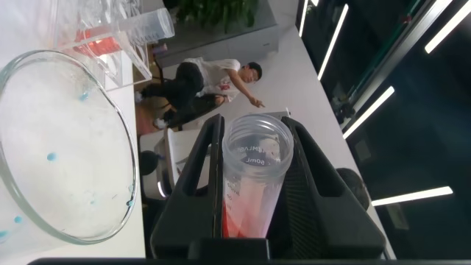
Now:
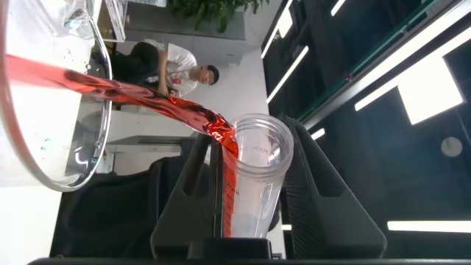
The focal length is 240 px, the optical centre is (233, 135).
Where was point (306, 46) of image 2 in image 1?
[345, 5]
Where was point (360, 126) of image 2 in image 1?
[438, 70]
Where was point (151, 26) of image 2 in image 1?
[187, 45]
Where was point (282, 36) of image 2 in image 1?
[315, 4]
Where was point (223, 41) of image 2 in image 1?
[255, 34]
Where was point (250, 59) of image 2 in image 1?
[288, 41]
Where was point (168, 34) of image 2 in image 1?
[203, 46]
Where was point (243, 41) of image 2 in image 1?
[275, 26]
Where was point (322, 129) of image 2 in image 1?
[391, 87]
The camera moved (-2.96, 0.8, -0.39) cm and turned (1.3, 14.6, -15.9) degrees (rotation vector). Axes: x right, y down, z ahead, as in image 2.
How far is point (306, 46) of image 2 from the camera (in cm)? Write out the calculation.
Same point in image 1: (345, 5)
Lens distortion: small
Corrected for the turn = (345, 5) rotated by (-1.3, -14.6, 15.9) degrees = (304, 47)
Disparity in x = 304 − 306 = -2 px, too small to triangulate
Depth by eye ≈ 412.5 cm
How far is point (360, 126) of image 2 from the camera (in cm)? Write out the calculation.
Same point in image 1: (438, 70)
Lens distortion: small
Corrected for the turn = (438, 70) rotated by (-1.3, -14.6, 15.9) degrees = (357, 127)
Disparity in x = 357 − 360 = -3 px, too small to triangulate
Depth by eye ≈ 332.1 cm
